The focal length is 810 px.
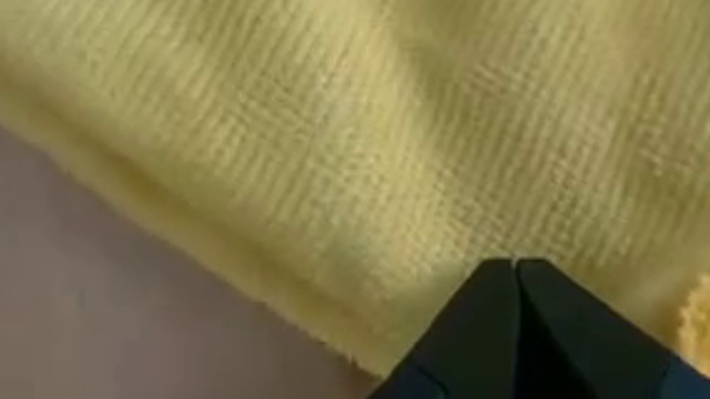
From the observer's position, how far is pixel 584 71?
0.367 ft

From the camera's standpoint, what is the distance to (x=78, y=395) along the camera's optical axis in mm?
128

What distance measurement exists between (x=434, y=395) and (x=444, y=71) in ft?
0.199

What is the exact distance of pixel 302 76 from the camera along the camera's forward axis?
11.8 cm

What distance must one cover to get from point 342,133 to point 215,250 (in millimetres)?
26

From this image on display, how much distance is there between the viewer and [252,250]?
0.399 ft

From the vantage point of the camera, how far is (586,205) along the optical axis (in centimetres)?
11.1

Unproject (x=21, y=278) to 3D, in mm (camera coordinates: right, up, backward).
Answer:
(-51, -12, -132)

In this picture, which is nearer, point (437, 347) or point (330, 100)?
point (437, 347)

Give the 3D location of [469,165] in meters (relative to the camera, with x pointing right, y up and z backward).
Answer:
(0.017, 0.005, -0.115)

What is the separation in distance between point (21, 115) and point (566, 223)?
0.280ft

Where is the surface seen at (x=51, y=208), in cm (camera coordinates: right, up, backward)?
(-4.7, -0.1, -13.2)

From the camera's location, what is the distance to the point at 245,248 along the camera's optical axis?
0.122 m

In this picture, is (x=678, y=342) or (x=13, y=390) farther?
(x=13, y=390)

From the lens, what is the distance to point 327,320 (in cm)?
11.9

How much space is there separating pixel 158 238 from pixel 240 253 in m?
0.015

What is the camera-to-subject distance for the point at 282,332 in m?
0.123

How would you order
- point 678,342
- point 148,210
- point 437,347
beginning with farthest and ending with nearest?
point 148,210, point 678,342, point 437,347

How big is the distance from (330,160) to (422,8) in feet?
0.088

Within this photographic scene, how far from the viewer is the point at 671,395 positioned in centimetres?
6.6

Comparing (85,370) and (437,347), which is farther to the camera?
(85,370)

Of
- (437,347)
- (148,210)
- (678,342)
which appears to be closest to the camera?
(437,347)
